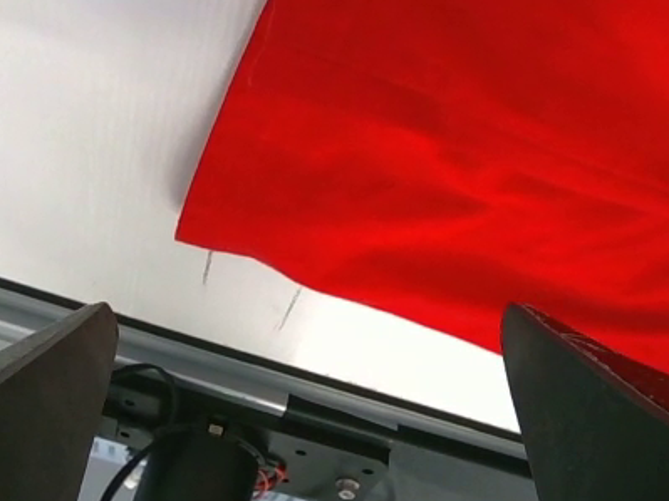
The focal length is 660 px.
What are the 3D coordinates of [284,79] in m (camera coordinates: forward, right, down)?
(0.197, -0.015, -0.052)

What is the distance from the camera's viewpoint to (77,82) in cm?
22.3

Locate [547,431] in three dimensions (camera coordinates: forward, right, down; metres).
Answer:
(0.122, 0.039, 0.033)

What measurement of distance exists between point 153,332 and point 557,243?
0.204 meters

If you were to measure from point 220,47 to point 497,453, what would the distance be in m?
0.266

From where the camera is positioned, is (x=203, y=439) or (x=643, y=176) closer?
(x=643, y=176)

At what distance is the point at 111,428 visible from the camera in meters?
0.392

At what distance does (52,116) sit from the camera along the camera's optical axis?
235 mm

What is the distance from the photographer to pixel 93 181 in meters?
0.256

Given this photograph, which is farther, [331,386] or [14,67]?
[331,386]

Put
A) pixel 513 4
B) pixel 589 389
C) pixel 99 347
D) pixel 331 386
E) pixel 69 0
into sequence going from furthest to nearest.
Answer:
pixel 331 386 → pixel 69 0 → pixel 513 4 → pixel 99 347 → pixel 589 389

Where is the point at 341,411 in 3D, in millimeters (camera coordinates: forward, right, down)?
(359, 3, 87)

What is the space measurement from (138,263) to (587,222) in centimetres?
18.4

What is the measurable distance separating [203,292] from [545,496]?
19.9 centimetres

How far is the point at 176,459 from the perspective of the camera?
13.41 inches

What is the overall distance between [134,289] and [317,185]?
12.2 centimetres

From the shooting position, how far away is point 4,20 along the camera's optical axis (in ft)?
0.686

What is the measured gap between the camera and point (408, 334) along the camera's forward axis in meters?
0.293

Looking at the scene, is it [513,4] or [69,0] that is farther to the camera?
[69,0]

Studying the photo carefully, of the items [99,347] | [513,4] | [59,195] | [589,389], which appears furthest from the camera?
[59,195]

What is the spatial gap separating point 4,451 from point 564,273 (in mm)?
197

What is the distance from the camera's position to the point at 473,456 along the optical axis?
1.198 ft

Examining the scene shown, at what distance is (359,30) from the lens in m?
0.183
